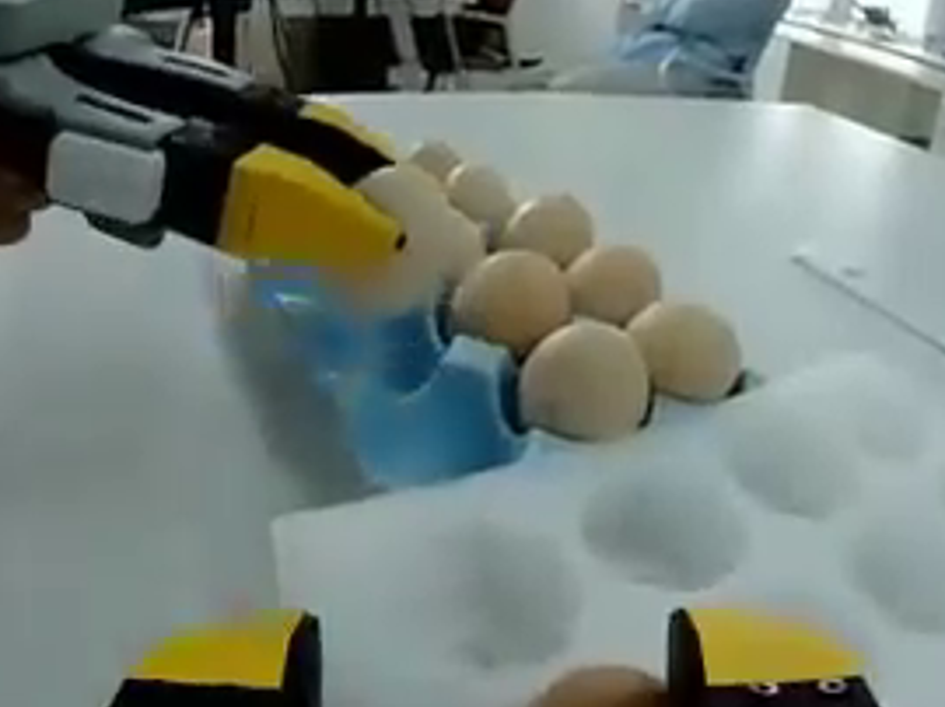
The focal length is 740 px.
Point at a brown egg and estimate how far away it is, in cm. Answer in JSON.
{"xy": [694, 351], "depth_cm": 23.9}
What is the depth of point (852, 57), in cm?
296.4
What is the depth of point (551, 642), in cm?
14.4
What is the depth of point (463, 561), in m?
0.16
